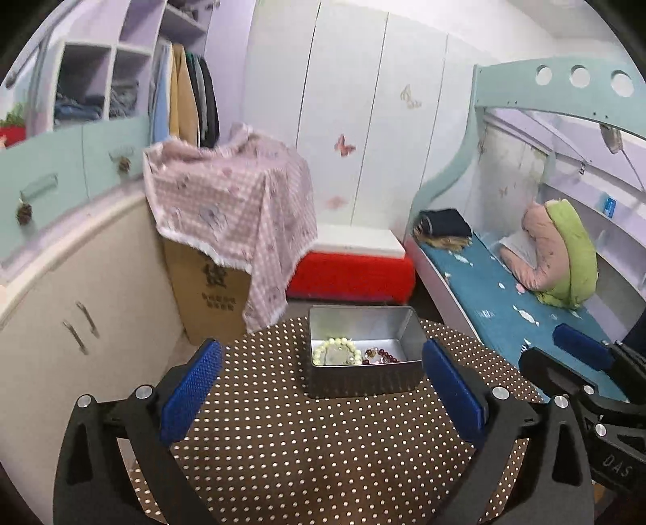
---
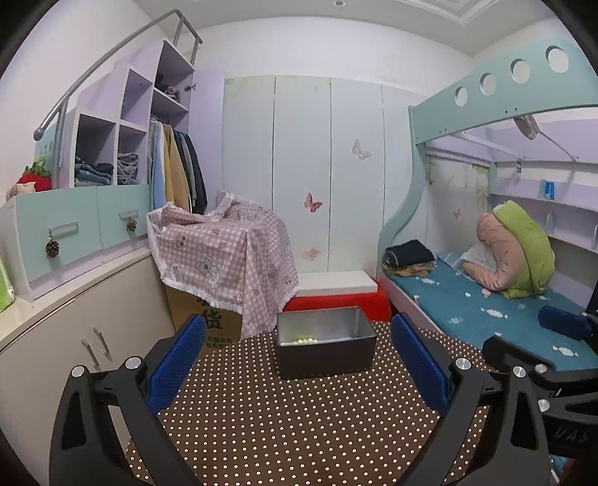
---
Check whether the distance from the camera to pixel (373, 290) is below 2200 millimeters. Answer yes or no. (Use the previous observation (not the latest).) yes
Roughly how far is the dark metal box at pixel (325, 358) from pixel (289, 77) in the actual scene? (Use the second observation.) approx. 1776 millimeters
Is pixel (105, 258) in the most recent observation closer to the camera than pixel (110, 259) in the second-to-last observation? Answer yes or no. no
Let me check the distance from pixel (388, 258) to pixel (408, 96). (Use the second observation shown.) approx. 1316 millimeters
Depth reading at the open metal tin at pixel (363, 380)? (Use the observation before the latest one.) approx. 256 millimeters
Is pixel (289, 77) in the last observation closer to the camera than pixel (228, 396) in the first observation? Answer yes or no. no
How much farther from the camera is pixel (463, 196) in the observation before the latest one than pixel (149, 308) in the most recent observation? 692 millimeters
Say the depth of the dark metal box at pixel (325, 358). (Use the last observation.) approx. 303 millimeters
